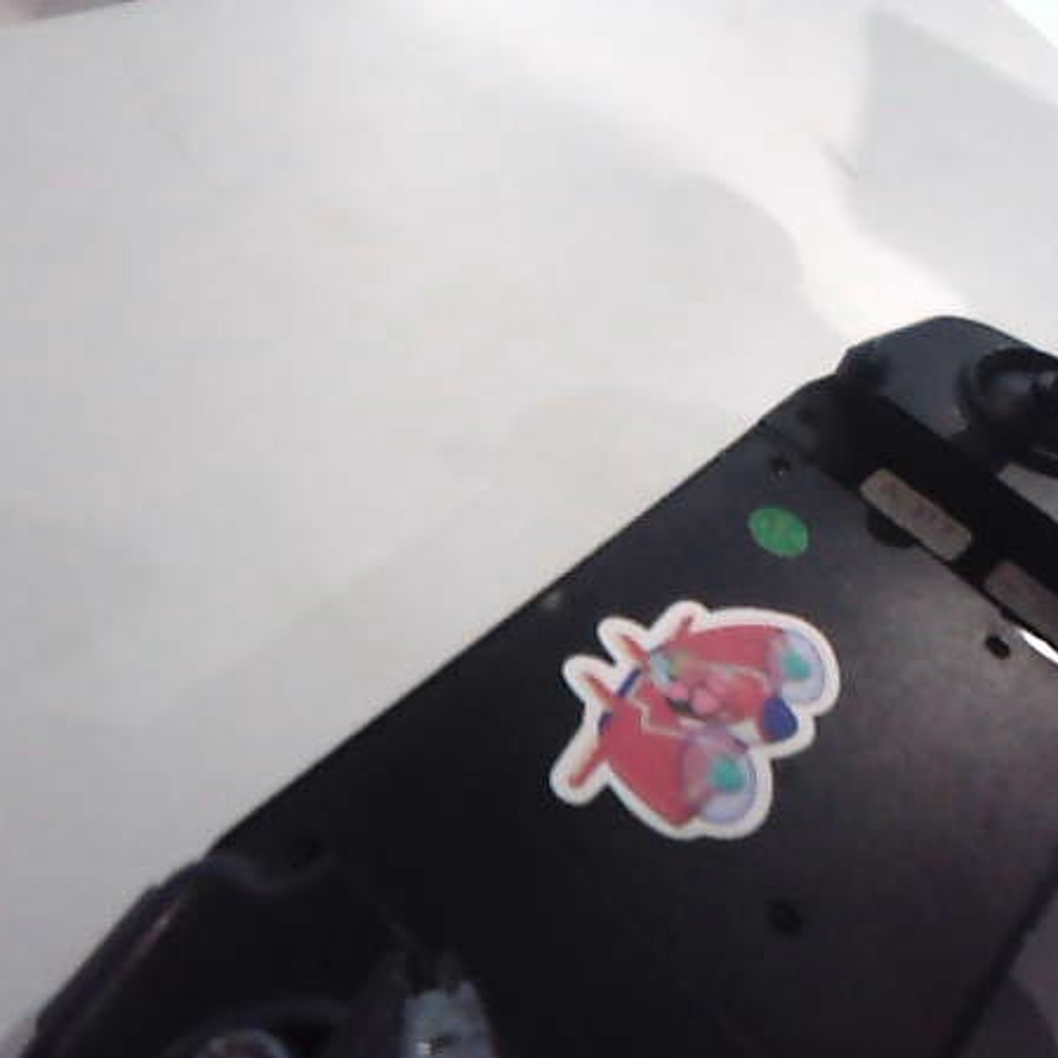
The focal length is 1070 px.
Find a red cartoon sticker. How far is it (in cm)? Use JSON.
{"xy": [701, 696], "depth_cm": 15.5}
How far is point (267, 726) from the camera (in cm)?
16.1
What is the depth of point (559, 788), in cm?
14.0
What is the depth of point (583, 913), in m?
0.131
